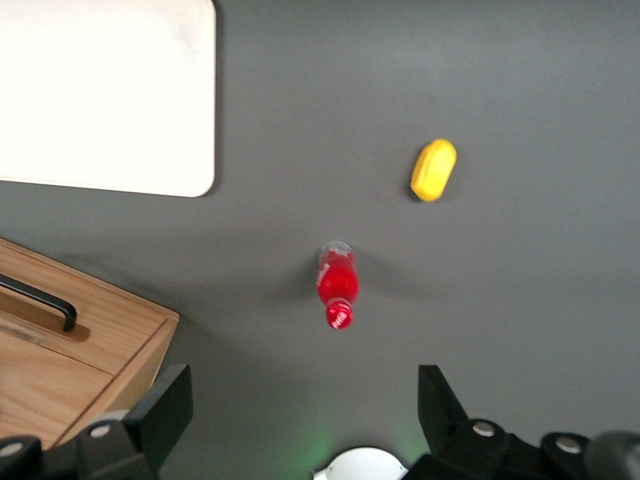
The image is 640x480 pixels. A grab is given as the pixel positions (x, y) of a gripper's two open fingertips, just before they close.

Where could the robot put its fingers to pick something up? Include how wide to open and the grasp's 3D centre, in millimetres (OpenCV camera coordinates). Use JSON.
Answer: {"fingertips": [[316, 306], [360, 303]], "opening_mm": 49, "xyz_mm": [15, 72, 428]}

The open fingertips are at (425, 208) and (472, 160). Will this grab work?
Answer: No

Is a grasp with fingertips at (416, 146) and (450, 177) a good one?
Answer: Yes

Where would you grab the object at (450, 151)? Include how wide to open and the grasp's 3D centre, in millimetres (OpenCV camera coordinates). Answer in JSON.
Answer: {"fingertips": [[407, 193], [452, 142]], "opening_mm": 89, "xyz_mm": [143, -98, 523]}

